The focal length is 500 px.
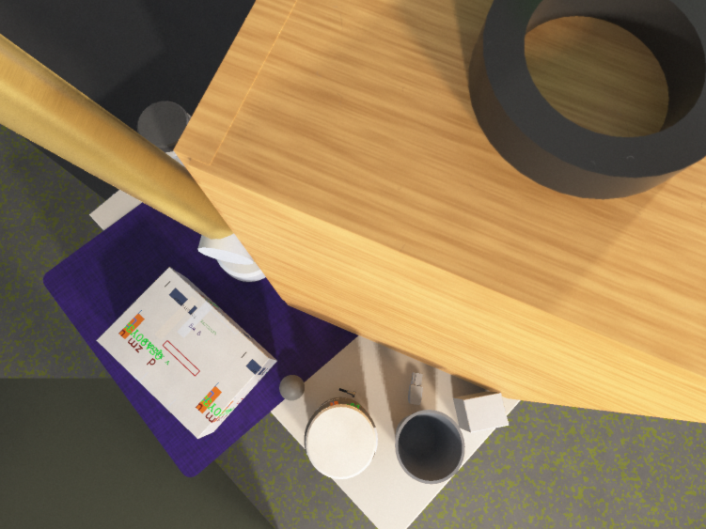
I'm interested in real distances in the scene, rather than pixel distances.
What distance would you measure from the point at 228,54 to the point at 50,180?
1.577 meters

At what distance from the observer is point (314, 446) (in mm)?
476

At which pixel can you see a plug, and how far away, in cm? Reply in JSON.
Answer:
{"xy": [415, 389], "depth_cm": 60.1}

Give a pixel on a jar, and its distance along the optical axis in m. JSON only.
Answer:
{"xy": [340, 438], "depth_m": 0.478}

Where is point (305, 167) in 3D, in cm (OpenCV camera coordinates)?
(-2.1, -4.2, 21.6)

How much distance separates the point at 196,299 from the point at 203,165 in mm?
373

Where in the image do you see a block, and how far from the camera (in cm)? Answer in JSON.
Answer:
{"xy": [480, 411], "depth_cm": 55.8}

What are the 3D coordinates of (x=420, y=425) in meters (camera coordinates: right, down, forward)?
(0.082, 0.194, 0.601)

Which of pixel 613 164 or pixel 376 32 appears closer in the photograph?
pixel 613 164

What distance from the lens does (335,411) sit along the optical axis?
48.3 cm

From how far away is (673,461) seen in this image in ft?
4.562

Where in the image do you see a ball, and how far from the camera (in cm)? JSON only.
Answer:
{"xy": [291, 387], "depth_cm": 58.0}

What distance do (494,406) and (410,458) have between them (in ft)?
0.375

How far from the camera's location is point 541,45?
233mm

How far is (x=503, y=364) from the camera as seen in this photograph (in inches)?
14.78

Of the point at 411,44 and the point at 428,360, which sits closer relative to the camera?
the point at 411,44

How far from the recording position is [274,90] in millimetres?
224

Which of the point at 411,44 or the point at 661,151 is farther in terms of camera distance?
the point at 411,44

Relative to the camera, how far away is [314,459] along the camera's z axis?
1.552ft

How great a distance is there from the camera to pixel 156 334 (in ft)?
1.807

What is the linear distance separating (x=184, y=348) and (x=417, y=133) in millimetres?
420
